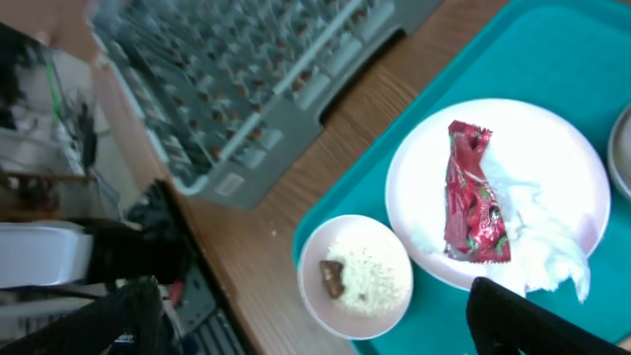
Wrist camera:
- Based on this wrist cam shot, is the red wrapper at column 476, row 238 left of where the TCP is now?
- No.
- Which way is the white plate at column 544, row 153 from the gripper, left or right?
- Right.
- The teal tray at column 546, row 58 within 25 cm of the fingers' ends?
- No.
